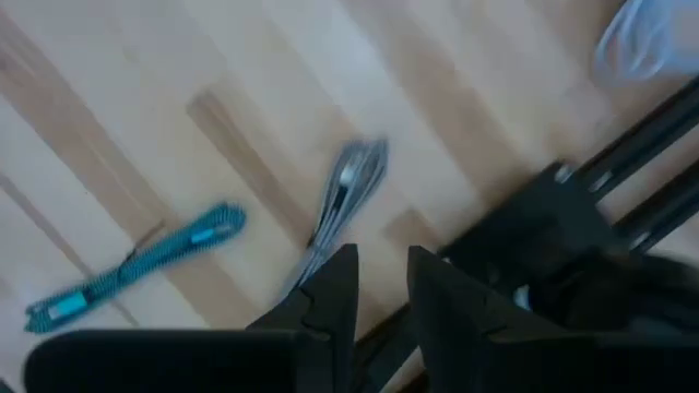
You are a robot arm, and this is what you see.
<question>Check: the point at x=244, y=60 nearer than 40 centimetres to camera? Yes or no?</question>
<answer>yes</answer>
<question>Distance from the point at x=484, y=169 to the point at x=371, y=165 in centimetres? Roughly is fine. Write numbers in words.</question>
<answer>eight centimetres</answer>
<question>Compute the depth of the point at x=62, y=190 in camera coordinates. [centimetres] Roughly is fine. Write numbers in words.</question>
<answer>twenty-six centimetres</answer>
<question>Does the point at x=350, y=182 lie beyond 40 centimetres of the camera? Yes or no?</question>
<answer>no</answer>
<question>depth of the point at x=33, y=105
[centimetres] Roughly is fine. Write numbers in words.</question>
<answer>twenty-five centimetres</answer>
<question>So how far is the point at x=350, y=182 from the point at x=33, y=105 in centimetres? Roughly is fine. Write numbers in words.</question>
<answer>twenty-three centimetres</answer>
<question>how far is it the point at x=244, y=60 to the point at x=62, y=190
[centimetres] Roughly is fine. Write numbers in words.</question>
<answer>seventeen centimetres</answer>
<question>Where along the depth axis is the point at x=484, y=169, counting from the camera in centimetres? Roughly is fine. Write numbers in words.</question>
<answer>twenty-six centimetres</answer>
